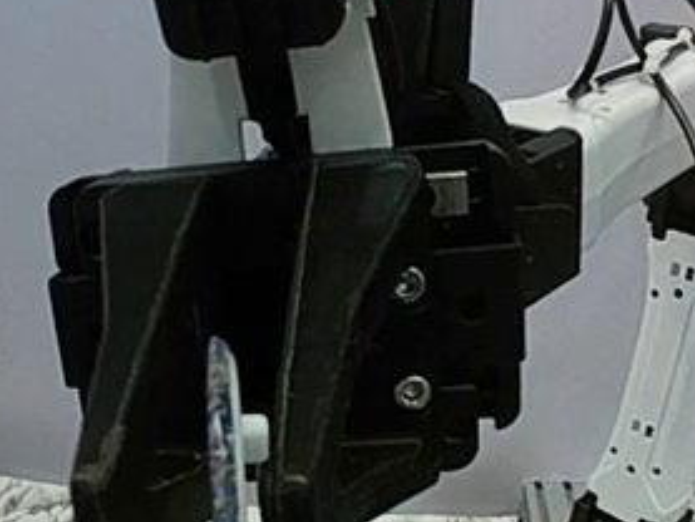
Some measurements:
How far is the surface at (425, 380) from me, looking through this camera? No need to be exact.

16 cm

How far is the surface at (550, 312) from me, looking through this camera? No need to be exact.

75 cm

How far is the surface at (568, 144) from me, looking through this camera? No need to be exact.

31 cm

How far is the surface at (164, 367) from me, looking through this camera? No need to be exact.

13 cm

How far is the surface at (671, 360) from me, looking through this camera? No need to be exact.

50 cm

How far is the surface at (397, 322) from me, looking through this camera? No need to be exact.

16 cm

